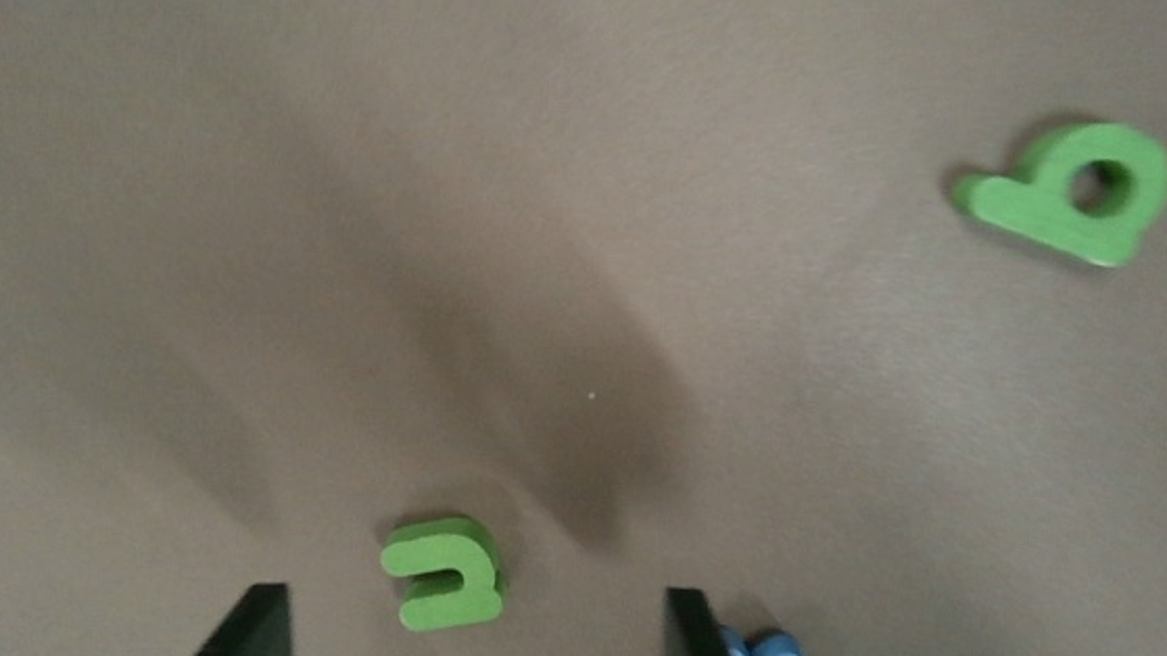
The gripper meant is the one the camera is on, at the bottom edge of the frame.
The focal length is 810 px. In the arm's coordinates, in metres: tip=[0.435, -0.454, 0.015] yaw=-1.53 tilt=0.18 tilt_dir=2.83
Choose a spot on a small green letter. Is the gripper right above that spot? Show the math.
Small green letter: pixel (443, 575)
Going straight down, the gripper lands at: (484, 603)
Gap right in the image ≈ -0.010 m
Gap up in the image ≈ 0.003 m
Image right, in the arm's axes = (cos(yaw), sin(yaw)) = (cos(-1.53), sin(-1.53)) = (0.041, -0.999)
Image up, in the arm's axes = (-sin(yaw), cos(yaw)) = (0.999, 0.041)
Move = gap right · image right + gap up · image up = -0.010 · (0.041, -0.999) + 0.003 · (0.999, 0.041) = (0.003, 0.010) m
New position = tip + move = (0.435, -0.454) + (0.003, 0.010) = (0.438, -0.444) m
Distance to move = √(0.003² + 0.010²) = 0.010 m
Lined up (within 0.02 m)? 0.010 < 0.02, so yes
